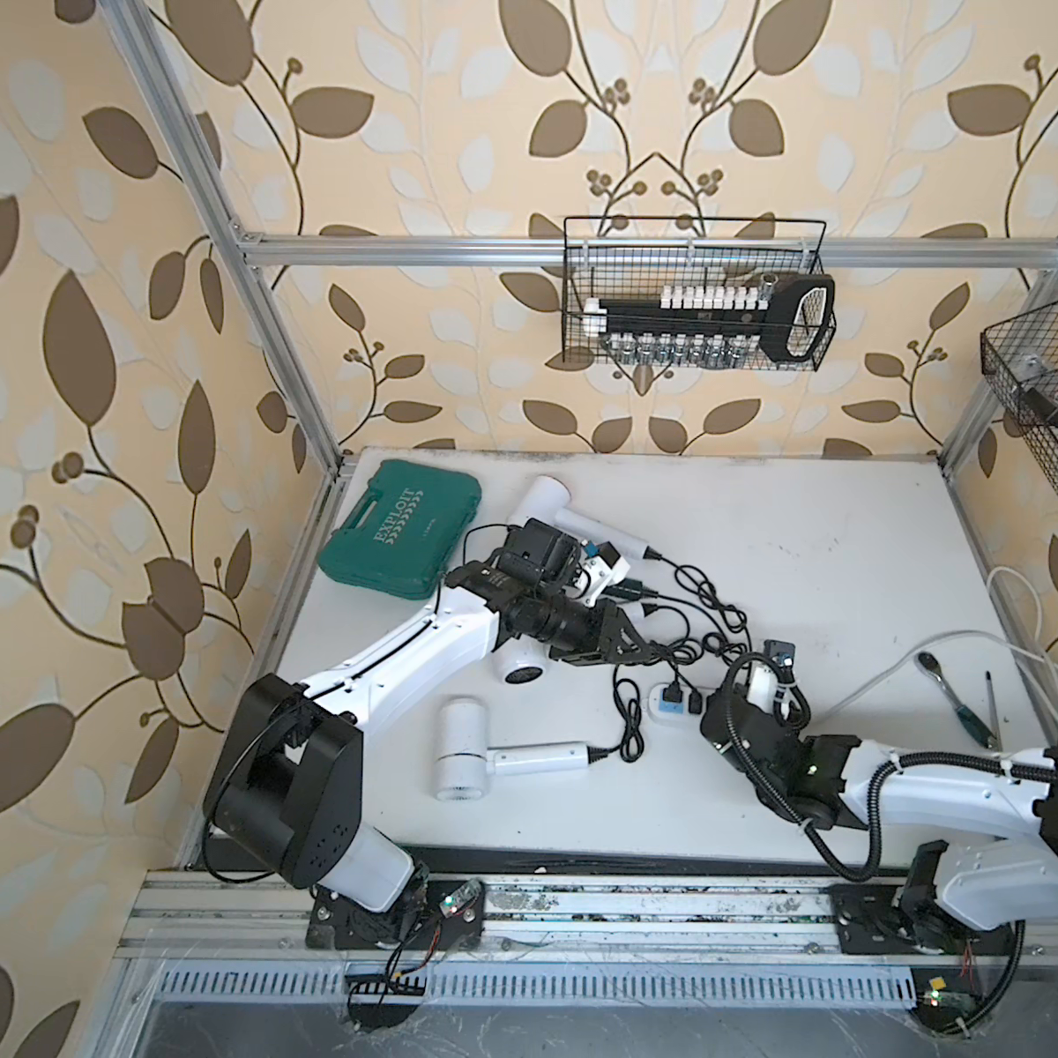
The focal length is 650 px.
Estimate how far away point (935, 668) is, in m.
0.936
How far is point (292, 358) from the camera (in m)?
1.085
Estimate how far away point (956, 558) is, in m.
1.086
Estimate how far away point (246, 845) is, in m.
0.453
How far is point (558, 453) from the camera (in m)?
1.247
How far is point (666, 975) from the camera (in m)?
0.721
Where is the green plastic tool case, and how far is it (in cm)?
(399, 532), 105.6 cm
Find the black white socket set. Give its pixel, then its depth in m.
(793, 319), 0.857 m
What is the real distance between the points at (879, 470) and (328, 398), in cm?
102.8
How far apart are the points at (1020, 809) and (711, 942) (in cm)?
42.6
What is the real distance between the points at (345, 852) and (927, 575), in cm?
93.2
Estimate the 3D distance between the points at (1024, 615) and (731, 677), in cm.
68.1
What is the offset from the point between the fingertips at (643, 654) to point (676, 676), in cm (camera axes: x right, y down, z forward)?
4.9, 4.2, 6.4
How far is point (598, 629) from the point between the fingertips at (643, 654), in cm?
10.8
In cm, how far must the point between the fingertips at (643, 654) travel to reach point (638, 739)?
15.5
